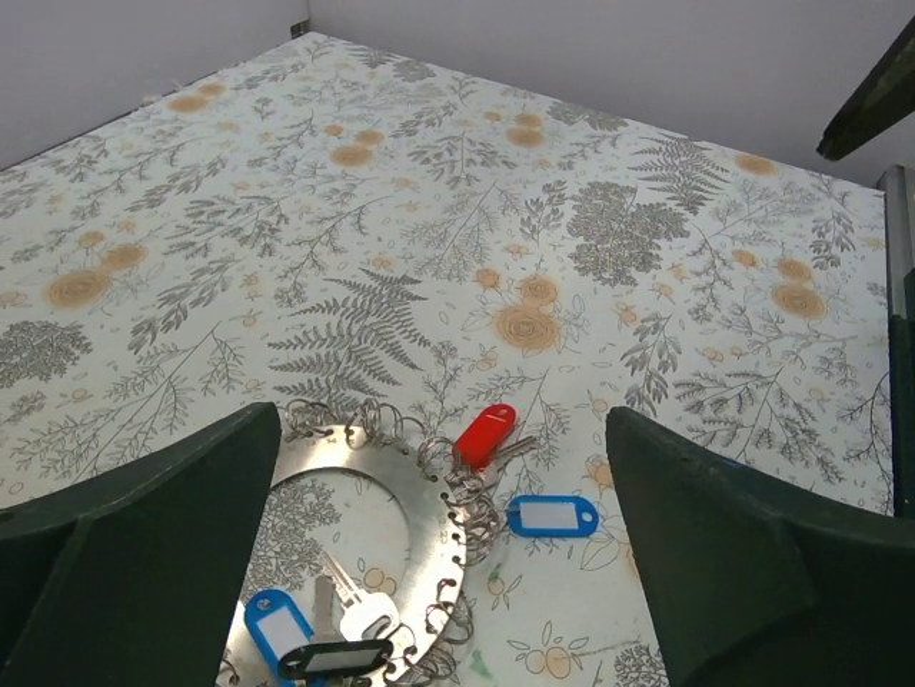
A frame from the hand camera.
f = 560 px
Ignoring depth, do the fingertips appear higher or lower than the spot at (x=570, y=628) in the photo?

The fingertips are higher in the photo.

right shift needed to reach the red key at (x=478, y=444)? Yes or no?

yes

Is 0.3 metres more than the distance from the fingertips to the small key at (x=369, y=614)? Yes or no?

yes

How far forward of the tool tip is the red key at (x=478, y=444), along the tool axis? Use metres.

The red key at (x=478, y=444) is 0.078 metres ahead.

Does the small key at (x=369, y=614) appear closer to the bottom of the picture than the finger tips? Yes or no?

Yes.

